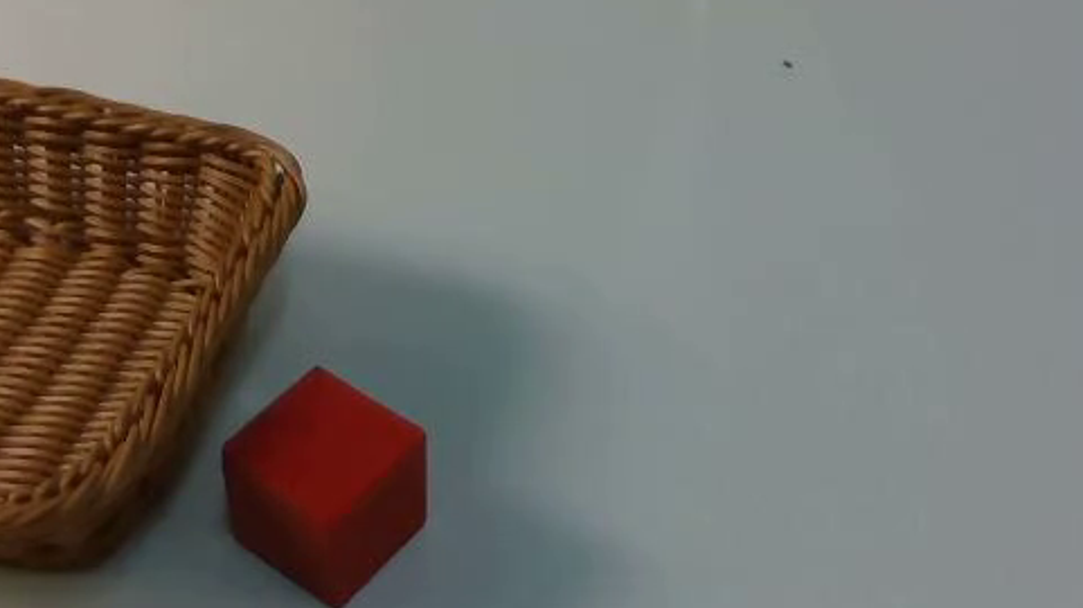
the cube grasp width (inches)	3
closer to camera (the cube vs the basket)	cube
